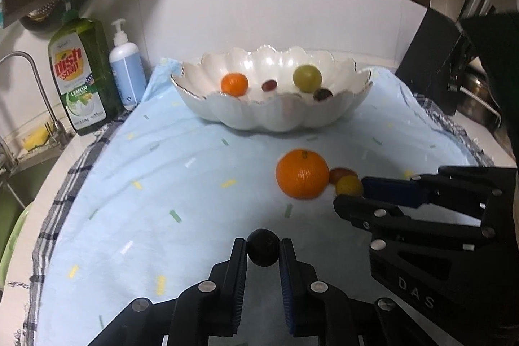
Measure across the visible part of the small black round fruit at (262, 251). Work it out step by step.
True span ~ 2.2 cm
Edge pixels: (262, 228), (262, 266)
Apparent span = 266 - 228 = 38 px
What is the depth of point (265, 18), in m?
0.344
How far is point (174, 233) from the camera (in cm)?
16.9
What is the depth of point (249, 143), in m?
0.251
